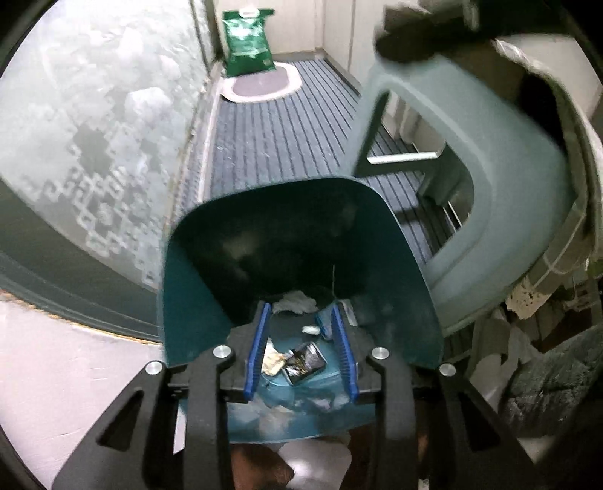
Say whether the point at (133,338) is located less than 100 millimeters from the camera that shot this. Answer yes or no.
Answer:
No
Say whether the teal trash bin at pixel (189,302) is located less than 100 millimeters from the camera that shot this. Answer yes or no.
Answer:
No
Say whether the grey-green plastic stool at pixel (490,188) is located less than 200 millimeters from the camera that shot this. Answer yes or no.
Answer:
Yes
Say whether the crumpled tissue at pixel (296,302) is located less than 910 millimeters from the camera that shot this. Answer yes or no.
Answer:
Yes
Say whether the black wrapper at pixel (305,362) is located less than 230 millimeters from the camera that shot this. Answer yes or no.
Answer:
No
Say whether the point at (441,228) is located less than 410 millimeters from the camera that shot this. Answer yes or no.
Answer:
No
